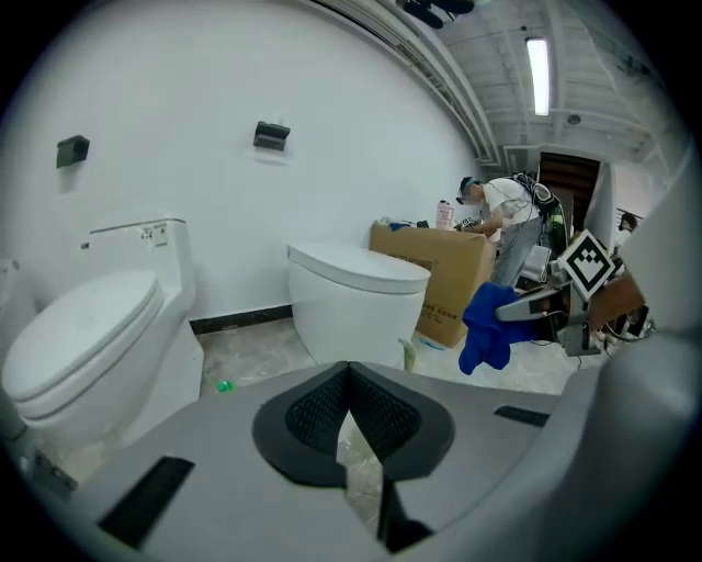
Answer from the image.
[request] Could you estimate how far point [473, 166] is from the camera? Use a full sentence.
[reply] Along the camera's viewing axis, point [473, 166] is 244.7 centimetres out.
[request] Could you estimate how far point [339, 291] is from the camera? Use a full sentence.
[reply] Along the camera's viewing axis, point [339, 291] is 46.8 centimetres out.
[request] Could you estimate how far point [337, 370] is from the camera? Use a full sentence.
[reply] Along the camera's viewing axis, point [337, 370] is 9.4 centimetres out.
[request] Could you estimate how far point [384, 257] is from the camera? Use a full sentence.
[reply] Along the camera's viewing axis, point [384, 257] is 70.7 centimetres out.
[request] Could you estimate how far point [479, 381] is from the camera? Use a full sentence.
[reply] Along the camera's viewing axis, point [479, 381] is 60.0 centimetres out.
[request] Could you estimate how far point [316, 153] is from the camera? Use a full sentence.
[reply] Along the camera's viewing axis, point [316, 153] is 85.8 centimetres out.
